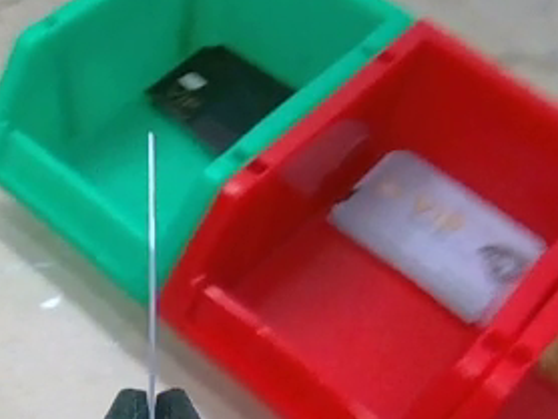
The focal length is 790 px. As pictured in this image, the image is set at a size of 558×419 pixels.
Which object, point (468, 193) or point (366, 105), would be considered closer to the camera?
point (366, 105)

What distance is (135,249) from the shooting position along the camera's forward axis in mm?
336

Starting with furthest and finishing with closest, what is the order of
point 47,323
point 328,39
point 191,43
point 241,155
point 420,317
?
point 191,43 → point 328,39 → point 420,317 → point 47,323 → point 241,155

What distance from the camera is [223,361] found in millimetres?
326

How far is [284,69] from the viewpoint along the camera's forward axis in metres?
0.450

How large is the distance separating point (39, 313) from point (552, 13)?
14.64 inches

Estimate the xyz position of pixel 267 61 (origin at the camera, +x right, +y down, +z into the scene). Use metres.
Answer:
(-0.008, -0.080, 0.452)

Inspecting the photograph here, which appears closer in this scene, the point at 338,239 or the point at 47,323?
the point at 47,323

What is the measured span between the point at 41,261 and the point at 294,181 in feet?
0.419

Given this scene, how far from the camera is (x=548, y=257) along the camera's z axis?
32.1cm

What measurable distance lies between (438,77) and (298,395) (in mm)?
169

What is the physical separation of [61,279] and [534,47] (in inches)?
12.62

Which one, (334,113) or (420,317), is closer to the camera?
(334,113)

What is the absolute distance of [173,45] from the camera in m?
0.440

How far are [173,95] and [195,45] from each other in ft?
0.120

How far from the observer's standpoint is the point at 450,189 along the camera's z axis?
420 millimetres

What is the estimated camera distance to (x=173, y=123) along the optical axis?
0.432m

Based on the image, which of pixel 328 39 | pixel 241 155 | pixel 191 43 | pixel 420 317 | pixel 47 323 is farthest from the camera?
pixel 191 43

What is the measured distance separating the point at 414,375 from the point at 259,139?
0.129 m

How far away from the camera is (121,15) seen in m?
0.388

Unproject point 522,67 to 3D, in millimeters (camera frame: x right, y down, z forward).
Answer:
(141, -82, 504)

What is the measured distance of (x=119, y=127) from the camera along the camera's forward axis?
1.397 feet

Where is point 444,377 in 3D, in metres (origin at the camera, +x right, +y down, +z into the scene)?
(0.058, 0.060, 0.284)
